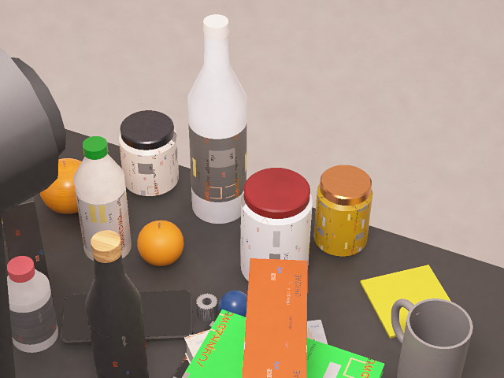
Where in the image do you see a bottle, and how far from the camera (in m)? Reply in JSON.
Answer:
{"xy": [217, 131], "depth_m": 1.245}

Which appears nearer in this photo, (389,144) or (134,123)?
(134,123)

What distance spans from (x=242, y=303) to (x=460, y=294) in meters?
0.285

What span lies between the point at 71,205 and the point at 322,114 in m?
1.471

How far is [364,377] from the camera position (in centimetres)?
108.1

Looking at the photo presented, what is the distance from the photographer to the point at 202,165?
1.290 m

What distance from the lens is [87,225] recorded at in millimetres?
1258

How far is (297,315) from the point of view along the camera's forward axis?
1.015 m

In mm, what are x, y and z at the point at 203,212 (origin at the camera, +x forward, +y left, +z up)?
(1348, 66, -32)

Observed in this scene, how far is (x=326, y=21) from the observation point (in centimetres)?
306.3

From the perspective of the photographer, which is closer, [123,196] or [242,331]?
[242,331]

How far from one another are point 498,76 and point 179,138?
0.951 m

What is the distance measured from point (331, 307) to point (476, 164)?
1.419 metres

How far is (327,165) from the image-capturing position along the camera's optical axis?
255.3 cm

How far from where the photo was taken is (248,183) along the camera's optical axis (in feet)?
3.943

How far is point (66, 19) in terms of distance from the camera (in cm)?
305.9

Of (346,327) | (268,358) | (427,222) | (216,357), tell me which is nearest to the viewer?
(268,358)

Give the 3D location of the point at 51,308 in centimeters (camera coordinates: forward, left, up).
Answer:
(116.6, 23.7, -14.1)
